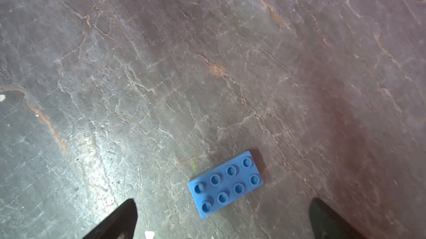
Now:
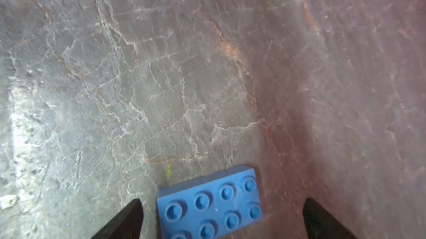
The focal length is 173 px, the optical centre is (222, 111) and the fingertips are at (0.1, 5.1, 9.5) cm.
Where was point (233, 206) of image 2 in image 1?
[237, 178]
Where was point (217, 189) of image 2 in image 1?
[224, 170]
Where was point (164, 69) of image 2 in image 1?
[174, 99]
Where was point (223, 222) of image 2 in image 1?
[233, 190]
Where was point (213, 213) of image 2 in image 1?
[225, 185]
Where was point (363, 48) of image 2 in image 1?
[338, 22]
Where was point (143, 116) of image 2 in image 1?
[169, 134]
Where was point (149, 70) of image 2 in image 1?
[166, 103]
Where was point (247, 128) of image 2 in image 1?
[243, 123]
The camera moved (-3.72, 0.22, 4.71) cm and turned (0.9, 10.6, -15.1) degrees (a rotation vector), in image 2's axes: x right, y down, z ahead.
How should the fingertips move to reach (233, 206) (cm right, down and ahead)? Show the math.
Same point in image 1: (237, 178)
Lens distortion: small
Without the rotation = (237, 178) rotated by (-0.9, -10.6, 15.1) degrees = (187, 179)
Parallax in x = 187 - 233 = -46 px
Pixels from centre = 187 - 222 = -35 px
Depth = (focal length × move right - pixels from centre × move ahead) / parallax = (173 × (-3.72) - (-35) × 4.71) / (-46) = (-643.56 - (-164.85)) / (-46) = -478.71 / (-46) = 10.4 cm
Right of the camera ≈ 0.6 cm
Down from the camera ≈ 5.3 cm
Offset = (right, down, depth) - fingertips = (0.6, 5.3, 10.4) - (0.1, 5.1, 9.5) = (0.5, 0.2, 0.9) cm
Between the fingers? maybe
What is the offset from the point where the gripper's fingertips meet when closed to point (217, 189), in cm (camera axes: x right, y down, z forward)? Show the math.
Same point in image 1: (224, 170)
Lens distortion: small
Without the rotation = (224, 170) rotated by (-0.9, -10.6, 15.1) degrees = (176, 169)
Parallax in x = 176 - 217 = -41 px
Pixels from centre = 176 - 222 = -46 px
Depth = (focal length × move right - pixels from centre × move ahead) / parallax = (173 × (-3.72) - (-46) × 4.71) / (-41) = (-643.56 - (-216.66)) / (-41) = -426.9 / (-41) = 10.4 cm
Right of the camera ≈ -0.3 cm
Down from the camera ≈ 4.4 cm
Offset = (right, down, depth) - fingertips = (-0.3, 4.4, 10.4) - (0.1, 5.1, 9.5) = (-0.4, -0.7, 0.9) cm
Between the fingers? maybe
